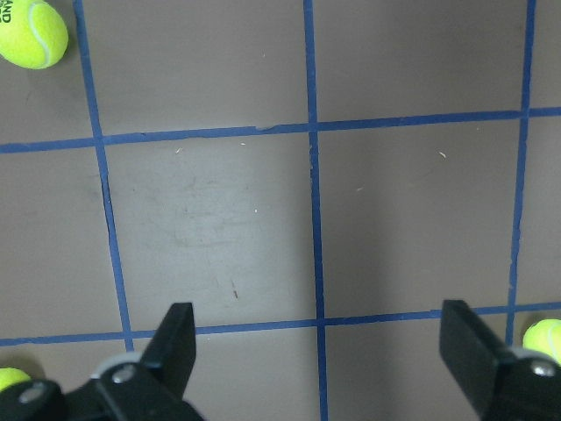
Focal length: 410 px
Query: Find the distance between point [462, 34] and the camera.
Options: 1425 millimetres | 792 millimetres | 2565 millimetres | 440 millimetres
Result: 440 millimetres
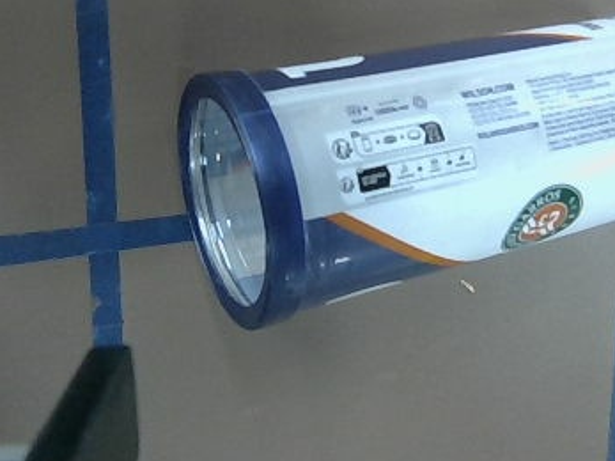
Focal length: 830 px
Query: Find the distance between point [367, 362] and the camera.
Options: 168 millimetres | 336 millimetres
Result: 336 millimetres
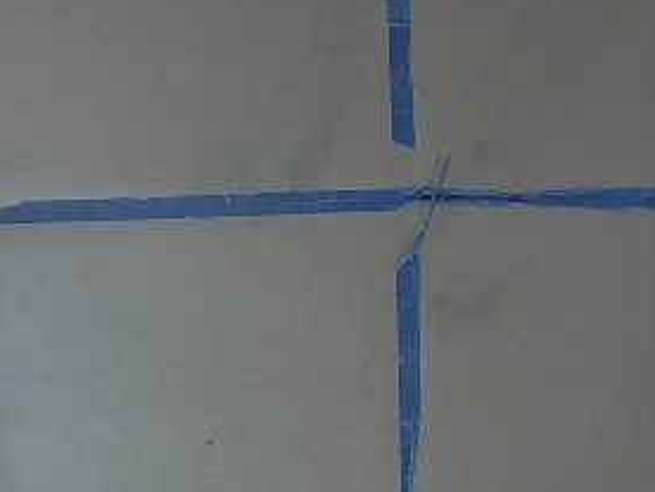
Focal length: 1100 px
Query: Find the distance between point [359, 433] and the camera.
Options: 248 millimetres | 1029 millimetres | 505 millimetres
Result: 505 millimetres
